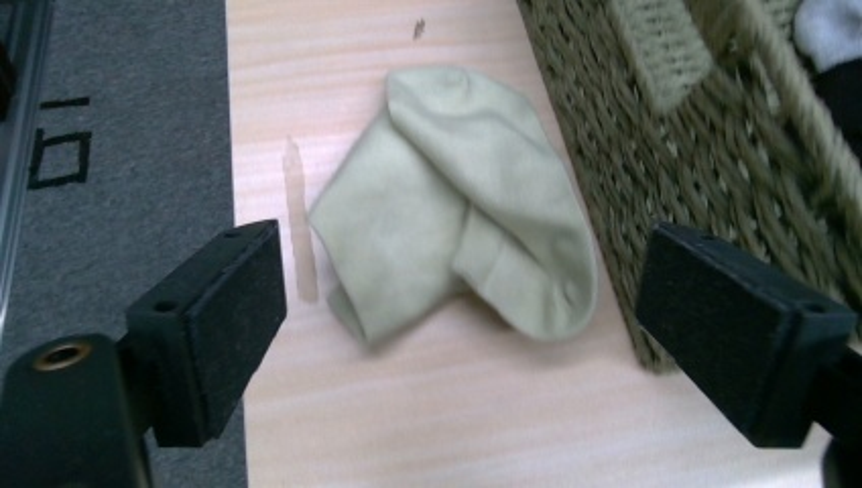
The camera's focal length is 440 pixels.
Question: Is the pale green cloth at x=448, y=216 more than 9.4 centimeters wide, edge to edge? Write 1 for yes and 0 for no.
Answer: 1

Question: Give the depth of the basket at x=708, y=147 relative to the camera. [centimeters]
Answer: 14.5 centimeters.

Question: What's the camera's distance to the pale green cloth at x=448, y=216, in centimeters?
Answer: 21.5 centimeters.

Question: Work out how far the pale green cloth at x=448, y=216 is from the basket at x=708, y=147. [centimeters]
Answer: 11.0 centimeters.

